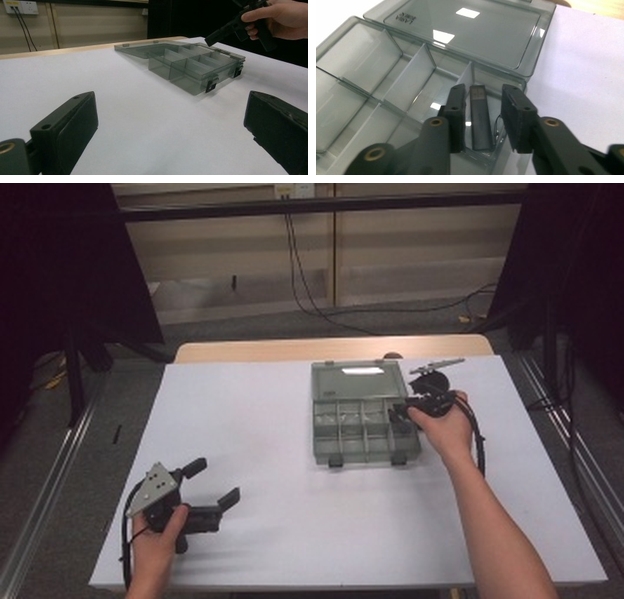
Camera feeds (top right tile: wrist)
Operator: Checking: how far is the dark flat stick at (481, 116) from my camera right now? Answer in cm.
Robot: Approximately 14 centimeters.
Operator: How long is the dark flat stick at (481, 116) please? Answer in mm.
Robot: Approximately 60 millimeters.
